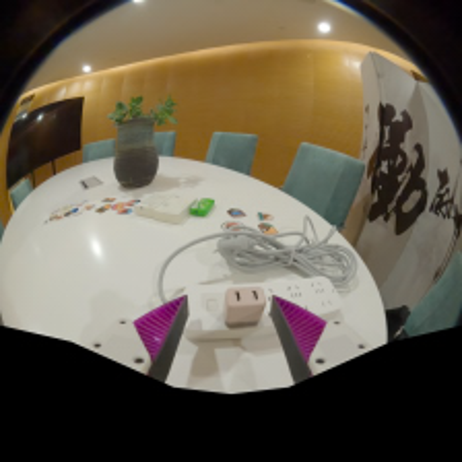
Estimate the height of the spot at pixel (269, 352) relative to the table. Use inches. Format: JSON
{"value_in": 0.0}
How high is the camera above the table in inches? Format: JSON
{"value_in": 8.8}
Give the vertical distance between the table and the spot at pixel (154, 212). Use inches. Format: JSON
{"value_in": 0.8}
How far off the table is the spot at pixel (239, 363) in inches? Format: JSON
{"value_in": 0.0}
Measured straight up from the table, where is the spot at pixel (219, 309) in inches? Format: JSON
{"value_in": 1.2}
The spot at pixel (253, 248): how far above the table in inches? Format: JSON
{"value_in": 1.8}
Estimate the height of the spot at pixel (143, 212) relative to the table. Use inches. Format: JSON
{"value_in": 0.6}
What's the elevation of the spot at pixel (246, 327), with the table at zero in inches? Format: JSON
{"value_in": 1.3}
